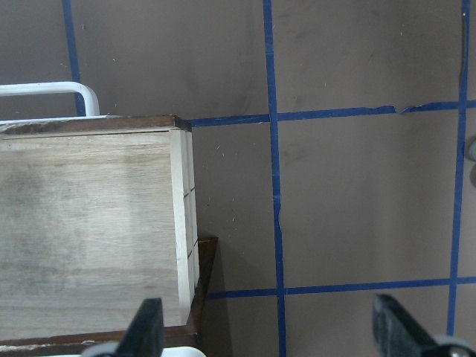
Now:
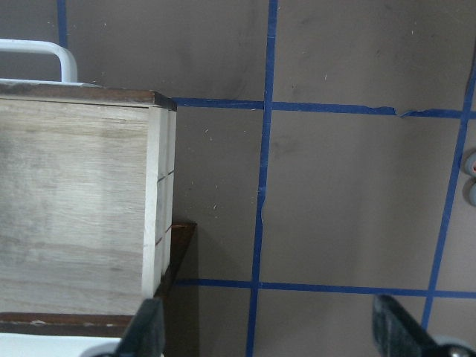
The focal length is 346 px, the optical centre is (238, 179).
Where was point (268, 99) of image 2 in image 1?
[273, 111]
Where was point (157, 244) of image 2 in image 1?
[188, 257]
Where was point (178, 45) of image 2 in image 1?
[183, 71]
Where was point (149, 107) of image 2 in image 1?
[169, 130]
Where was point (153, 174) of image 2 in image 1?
[179, 191]
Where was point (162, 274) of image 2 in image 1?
[195, 286]
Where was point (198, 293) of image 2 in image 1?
[226, 305]
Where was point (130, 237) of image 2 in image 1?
[160, 255]
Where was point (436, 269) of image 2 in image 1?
[455, 256]
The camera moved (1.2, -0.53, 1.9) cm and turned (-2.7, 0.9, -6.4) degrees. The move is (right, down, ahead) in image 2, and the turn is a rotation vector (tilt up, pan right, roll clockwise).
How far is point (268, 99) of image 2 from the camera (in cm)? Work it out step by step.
Same point in image 1: (273, 111)
Lens distortion: small
With the camera's turn undone = (273, 111) rotated by (2.7, -0.9, 6.4) degrees = (276, 98)
Parallax in x = 276 − 268 = 8 px, too small to triangulate
Depth ≈ 41.2 cm
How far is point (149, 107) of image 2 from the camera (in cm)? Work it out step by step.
Same point in image 1: (169, 130)
Lens distortion: small
With the camera's turn undone = (169, 130) rotated by (2.7, -0.9, 6.4) degrees = (170, 105)
Parallax in x = 170 − 149 = 21 px
Pixels from centre = 170 − 238 = -68 px
Depth = (focal length × move right − pixels from centre × move ahead) / parallax = (346 × 1.2 − (-68) × 1.9) / 21 = (415.2 − (-129.2)) / 21 = 544.4 / 21 = 25.9 cm
